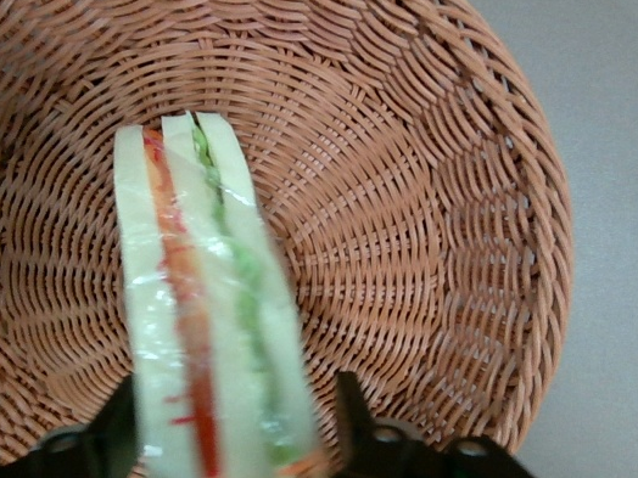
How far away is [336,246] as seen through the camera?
8.84 inches

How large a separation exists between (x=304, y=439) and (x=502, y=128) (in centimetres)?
13.3

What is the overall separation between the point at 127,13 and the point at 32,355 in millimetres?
170

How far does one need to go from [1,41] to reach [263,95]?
0.344ft

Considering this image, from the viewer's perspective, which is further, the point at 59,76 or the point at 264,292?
the point at 59,76

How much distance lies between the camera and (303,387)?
16.4 cm

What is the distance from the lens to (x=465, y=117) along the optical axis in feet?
0.621

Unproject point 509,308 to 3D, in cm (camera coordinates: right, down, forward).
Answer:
(8.0, 2.9, 20.1)

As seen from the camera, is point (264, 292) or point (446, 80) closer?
point (264, 292)

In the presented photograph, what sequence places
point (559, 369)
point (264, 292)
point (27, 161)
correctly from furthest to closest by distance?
point (559, 369) → point (27, 161) → point (264, 292)

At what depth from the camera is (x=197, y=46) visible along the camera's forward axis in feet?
0.670

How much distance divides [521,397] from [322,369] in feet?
0.295

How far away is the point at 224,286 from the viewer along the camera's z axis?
15.2 centimetres

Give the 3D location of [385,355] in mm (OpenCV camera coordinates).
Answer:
(32, 57, 233)

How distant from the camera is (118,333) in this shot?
229 mm

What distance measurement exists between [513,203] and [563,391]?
0.127 meters

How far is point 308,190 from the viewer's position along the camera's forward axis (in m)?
0.219

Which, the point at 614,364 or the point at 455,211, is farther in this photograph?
the point at 614,364

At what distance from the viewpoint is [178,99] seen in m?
0.209

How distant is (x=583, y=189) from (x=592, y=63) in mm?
58

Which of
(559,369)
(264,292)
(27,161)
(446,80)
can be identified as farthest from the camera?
(559,369)

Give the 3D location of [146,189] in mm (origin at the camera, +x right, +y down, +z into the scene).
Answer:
(-61, -18, 165)

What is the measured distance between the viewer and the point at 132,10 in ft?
0.620
